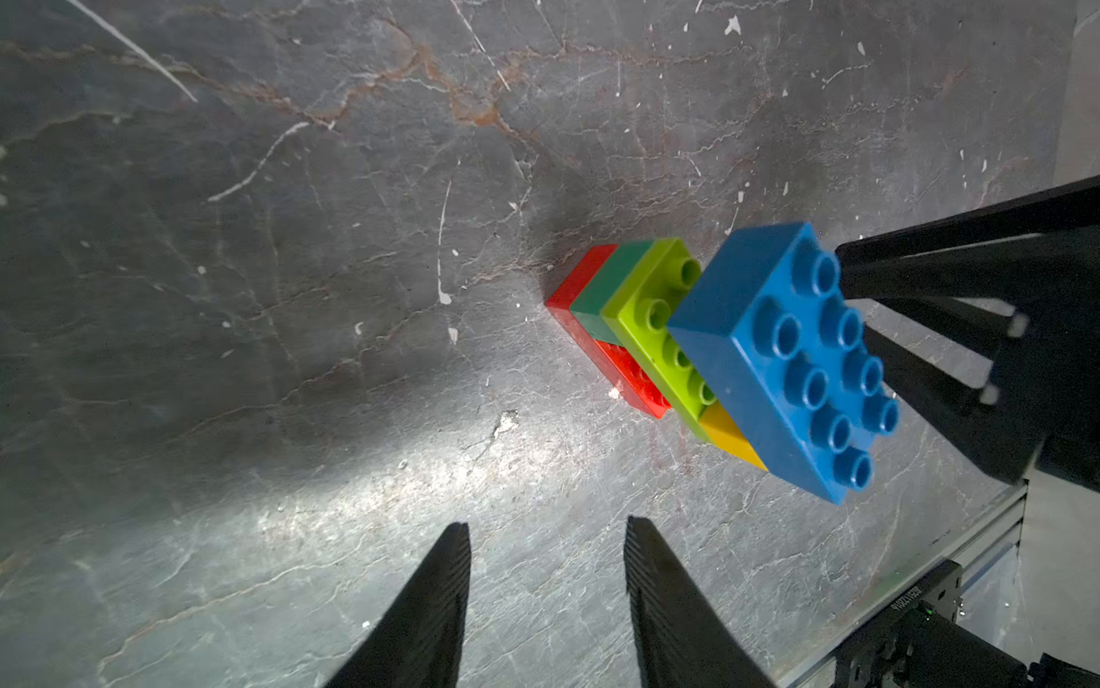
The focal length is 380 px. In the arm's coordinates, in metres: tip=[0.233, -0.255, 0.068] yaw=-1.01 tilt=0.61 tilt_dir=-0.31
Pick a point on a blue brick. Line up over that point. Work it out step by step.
Blue brick: at (773, 356)
Going straight down, the gripper lands at: (476, 461)
Error right in the image ≈ 0.037 m
Error up in the image ≈ 0.046 m
Image right, in the arm's axes = (cos(yaw), sin(yaw)) = (cos(-1.01), sin(-1.01)) = (0.532, -0.847)
Image up, in the arm's axes = (-sin(yaw), cos(yaw)) = (0.847, 0.532)
Move = error right × image right + error up × image up = 0.037 × (0.532, -0.847) + 0.046 × (0.847, 0.532) = (0.059, -0.007) m
Target = tip + move = (0.233, -0.255) + (0.059, -0.007) = (0.292, -0.262) m
Length of the move = √(0.059² + (-0.007)²) = 0.059 m
Lined up before moving (within 0.02 m)? 0.059 ≥ 0.02, so no
